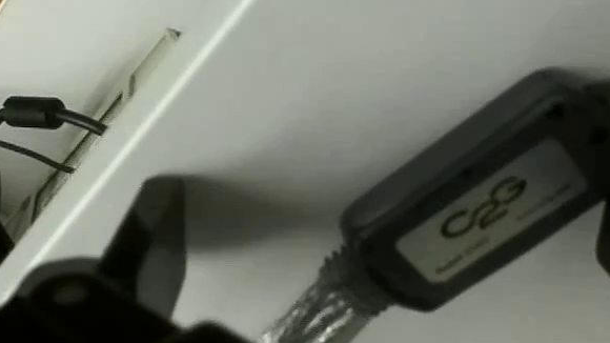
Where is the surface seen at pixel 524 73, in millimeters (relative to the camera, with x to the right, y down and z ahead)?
(42, -19, 149)

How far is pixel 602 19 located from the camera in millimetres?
145

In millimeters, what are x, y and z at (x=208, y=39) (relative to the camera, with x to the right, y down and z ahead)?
(-18, -24, 142)

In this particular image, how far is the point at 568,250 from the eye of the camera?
0.573 feet

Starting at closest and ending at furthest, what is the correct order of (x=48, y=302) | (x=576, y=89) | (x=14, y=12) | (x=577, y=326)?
(x=48, y=302)
(x=576, y=89)
(x=577, y=326)
(x=14, y=12)

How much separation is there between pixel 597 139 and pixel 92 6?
16.24 inches

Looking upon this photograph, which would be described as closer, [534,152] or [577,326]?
[534,152]

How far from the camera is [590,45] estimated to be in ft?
0.485

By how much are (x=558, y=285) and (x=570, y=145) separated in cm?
4.7

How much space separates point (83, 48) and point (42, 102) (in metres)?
0.084

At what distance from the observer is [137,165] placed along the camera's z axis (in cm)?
15.3

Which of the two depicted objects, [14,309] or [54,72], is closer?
[14,309]

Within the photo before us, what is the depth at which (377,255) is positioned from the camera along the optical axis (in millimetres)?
153

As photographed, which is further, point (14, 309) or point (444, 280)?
point (444, 280)

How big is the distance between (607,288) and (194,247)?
95 mm

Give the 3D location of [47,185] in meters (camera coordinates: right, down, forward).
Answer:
(-0.168, 0.009, 0.496)

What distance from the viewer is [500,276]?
178 mm

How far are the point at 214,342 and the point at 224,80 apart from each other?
0.211 feet

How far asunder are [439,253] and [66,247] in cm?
7.8

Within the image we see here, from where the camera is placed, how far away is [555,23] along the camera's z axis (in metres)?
0.144

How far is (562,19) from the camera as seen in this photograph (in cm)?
14.4

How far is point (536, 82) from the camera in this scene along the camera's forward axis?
0.146 metres

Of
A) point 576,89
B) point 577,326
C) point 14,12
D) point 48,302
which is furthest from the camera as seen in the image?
point 14,12
